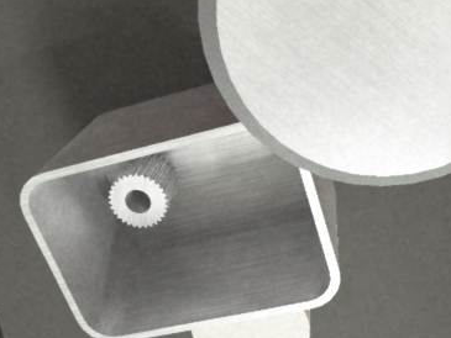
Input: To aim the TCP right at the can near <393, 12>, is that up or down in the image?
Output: Up
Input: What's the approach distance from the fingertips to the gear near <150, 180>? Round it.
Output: Around 4 inches
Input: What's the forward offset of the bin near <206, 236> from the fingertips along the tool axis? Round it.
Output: Around 5 inches
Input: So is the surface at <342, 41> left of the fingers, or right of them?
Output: Right
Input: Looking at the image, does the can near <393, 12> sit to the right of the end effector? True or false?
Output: True
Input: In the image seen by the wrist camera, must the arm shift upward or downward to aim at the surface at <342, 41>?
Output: Up
